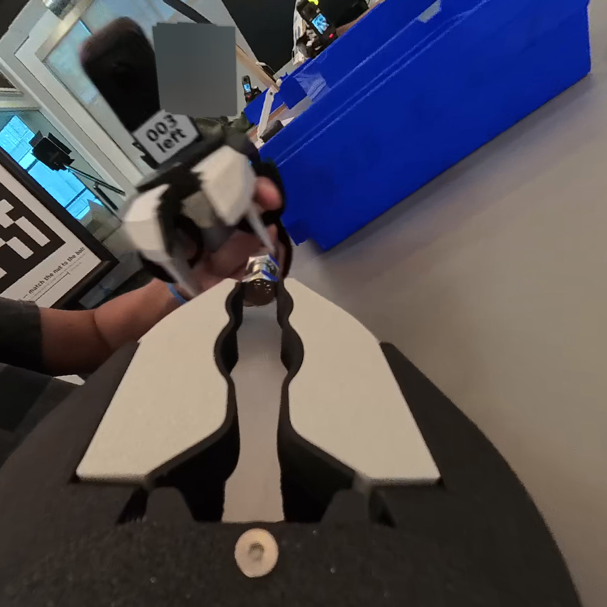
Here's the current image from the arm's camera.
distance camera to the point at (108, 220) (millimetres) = 4255
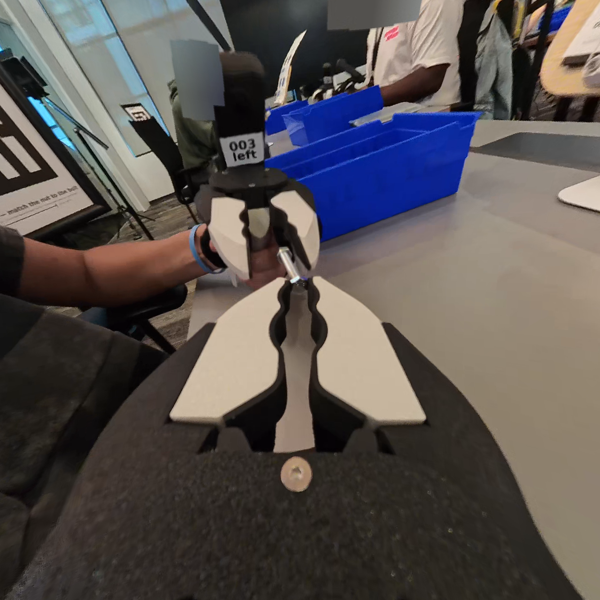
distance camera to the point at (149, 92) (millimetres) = 3889
